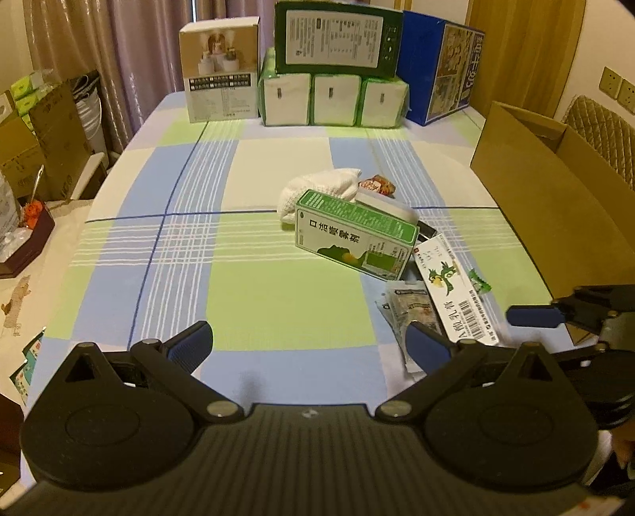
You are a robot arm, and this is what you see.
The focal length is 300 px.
the green spray box at pixel 369,241 longest dimension: 11 cm.
the green spray box at pixel 369,241 breadth: 6 cm.
the white cloth at pixel 340,181 compared to the cardboard box at pixel 439,56, nearer: The white cloth.
camera depth of the green spray box at pixel 369,241: 26 cm.
